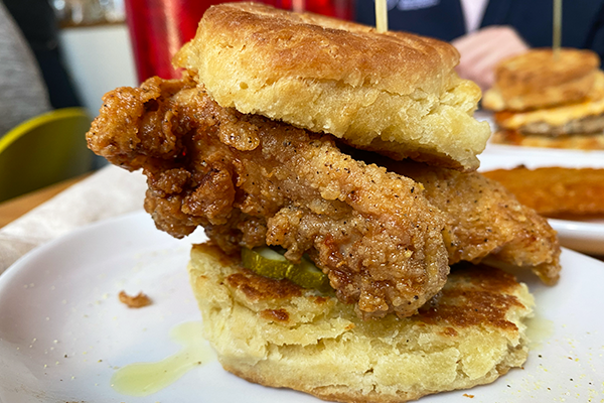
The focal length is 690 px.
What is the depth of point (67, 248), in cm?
26.5
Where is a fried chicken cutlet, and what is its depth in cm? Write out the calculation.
Location: (289, 193)
Opposite edges: (100, 117), (551, 278)
Apparent span = sqrt((551 - 100)**2 + (278 - 117)**2) = 479 px
True span ~ 13.4 cm
Distance = focal length * true span / apparent span = 690 * 13.4 / 479 = 19.3 cm
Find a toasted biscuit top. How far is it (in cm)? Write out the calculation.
Location: (543, 80)
Opposite edges: (485, 94), (599, 65)
Apparent span = sqrt((599 - 485)**2 + (94 - 65)**2) = 118 px
True span ~ 8.9 cm
Distance = focal length * true span / apparent span = 690 * 8.9 / 118 = 52.0 cm
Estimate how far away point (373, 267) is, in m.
0.18
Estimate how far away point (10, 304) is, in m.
0.22
